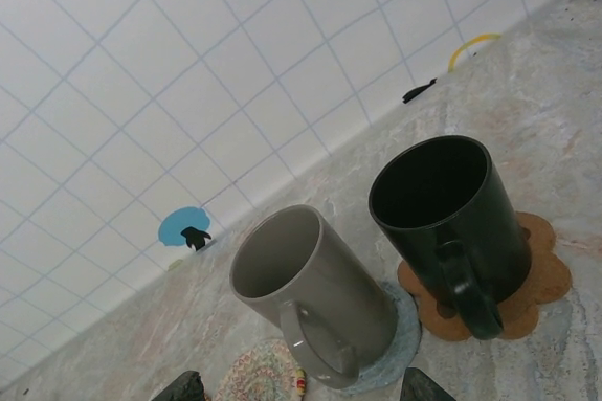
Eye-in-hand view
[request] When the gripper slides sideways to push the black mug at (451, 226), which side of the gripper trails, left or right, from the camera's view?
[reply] Left.
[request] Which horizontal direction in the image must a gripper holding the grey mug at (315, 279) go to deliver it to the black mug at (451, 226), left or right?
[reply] Right.
